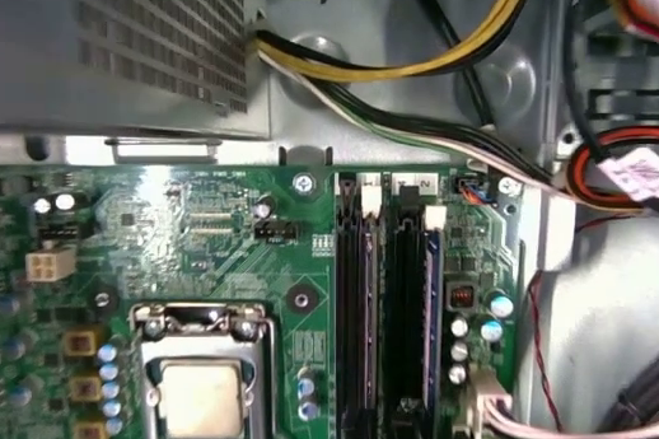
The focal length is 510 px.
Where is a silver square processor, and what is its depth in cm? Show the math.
Location: (202, 391)
Opposite edges: (160, 400), (242, 400)
Size in pixels = 242 − 160 = 82 px
True size ≈ 3.1 cm
Distance = focal length × true size ÷ size in pixels = 510 × 3.1 ÷ 82 = 19.3 cm
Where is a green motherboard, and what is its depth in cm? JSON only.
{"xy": [143, 339], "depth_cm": 18.8}
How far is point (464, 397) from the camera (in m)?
0.183
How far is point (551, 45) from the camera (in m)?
0.183
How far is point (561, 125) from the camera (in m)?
0.184
